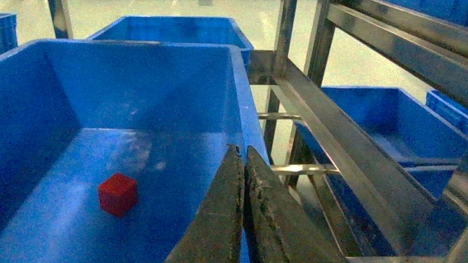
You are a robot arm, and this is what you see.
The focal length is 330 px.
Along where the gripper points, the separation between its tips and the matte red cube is 20.8 centimeters.
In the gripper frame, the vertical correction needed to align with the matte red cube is 25.1 centimeters down.
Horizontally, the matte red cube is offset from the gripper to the left.
